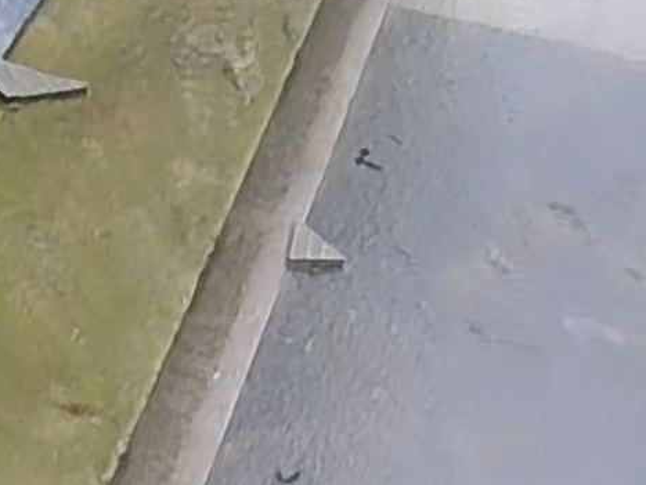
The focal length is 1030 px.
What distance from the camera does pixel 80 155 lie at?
122.2cm

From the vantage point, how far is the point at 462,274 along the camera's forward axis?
159.0cm

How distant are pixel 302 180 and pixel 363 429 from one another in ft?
1.435

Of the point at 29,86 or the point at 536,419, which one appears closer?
the point at 29,86

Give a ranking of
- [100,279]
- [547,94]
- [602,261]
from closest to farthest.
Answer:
[100,279]
[602,261]
[547,94]

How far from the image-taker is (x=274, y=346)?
1498 mm

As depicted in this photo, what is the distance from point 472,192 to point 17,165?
76.5 cm

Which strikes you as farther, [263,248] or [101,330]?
[263,248]

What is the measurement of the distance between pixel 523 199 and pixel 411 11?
46.0 centimetres

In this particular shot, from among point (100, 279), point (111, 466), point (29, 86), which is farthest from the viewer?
point (29, 86)

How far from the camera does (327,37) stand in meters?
1.891

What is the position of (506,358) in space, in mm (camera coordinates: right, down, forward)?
(257, 165, 1516)

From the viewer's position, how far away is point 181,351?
4.832ft

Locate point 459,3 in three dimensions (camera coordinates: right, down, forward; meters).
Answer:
(0.250, -0.444, 1.965)

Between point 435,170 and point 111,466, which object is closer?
point 111,466

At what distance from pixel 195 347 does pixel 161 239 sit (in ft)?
1.156

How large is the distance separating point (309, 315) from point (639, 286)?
0.496 metres

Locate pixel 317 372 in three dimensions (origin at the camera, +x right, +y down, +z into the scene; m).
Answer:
(-0.009, 0.184, 1.474)

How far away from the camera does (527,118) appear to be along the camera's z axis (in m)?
1.789

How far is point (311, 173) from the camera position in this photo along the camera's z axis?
1679mm

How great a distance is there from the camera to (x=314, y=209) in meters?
1.631

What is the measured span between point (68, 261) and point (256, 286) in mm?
457

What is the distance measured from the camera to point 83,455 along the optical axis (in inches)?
39.43
